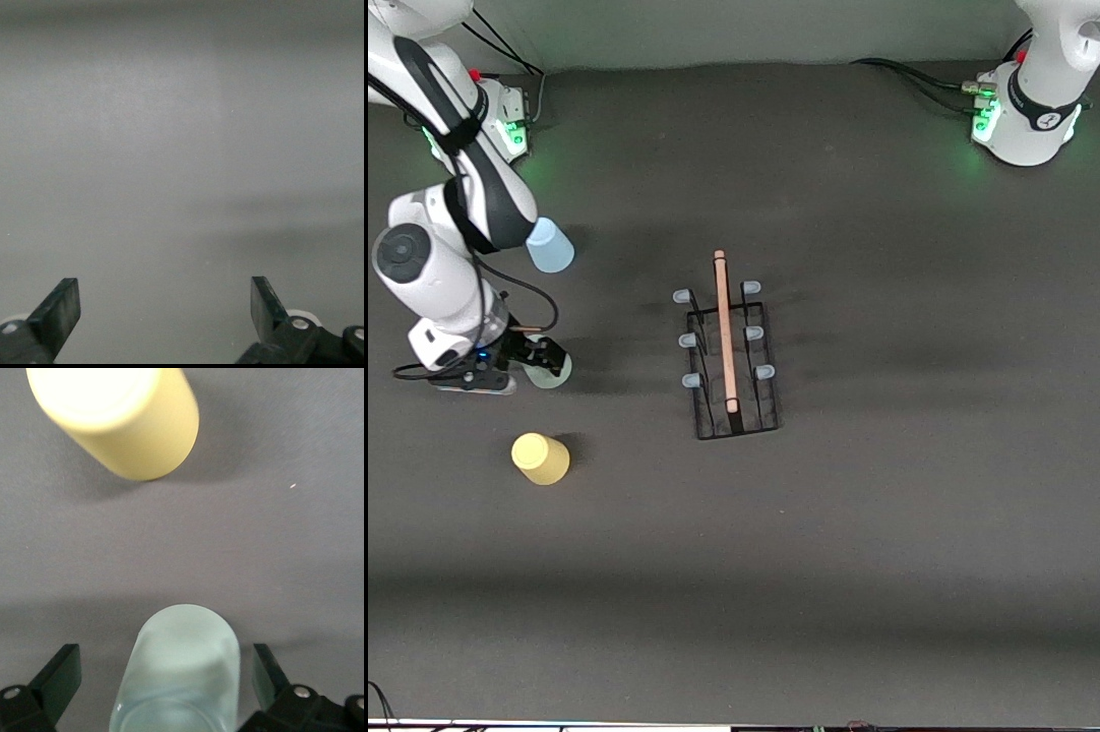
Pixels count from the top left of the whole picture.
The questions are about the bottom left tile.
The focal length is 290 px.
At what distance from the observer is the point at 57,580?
0.698 ft

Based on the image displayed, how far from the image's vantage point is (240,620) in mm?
205

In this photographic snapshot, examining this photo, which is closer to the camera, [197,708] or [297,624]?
[197,708]

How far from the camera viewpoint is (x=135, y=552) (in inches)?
8.10

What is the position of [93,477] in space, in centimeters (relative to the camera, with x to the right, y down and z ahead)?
(-6.1, -5.0, 20.2)

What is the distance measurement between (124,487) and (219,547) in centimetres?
7.7

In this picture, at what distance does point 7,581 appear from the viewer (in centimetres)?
21.6

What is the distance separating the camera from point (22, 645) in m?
0.221

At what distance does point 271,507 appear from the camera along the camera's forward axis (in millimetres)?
195

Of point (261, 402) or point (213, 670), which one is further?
point (261, 402)

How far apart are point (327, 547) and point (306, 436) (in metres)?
0.073

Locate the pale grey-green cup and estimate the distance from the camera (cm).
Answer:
(185,660), 14.2 cm

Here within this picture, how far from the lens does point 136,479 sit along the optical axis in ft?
0.646

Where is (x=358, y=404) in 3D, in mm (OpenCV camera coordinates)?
(110, -91, 183)

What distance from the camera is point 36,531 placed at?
8.26 inches

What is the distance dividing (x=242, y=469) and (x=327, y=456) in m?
0.054

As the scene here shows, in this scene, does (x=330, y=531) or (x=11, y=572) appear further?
(x=11, y=572)

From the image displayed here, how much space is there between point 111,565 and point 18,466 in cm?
9.7
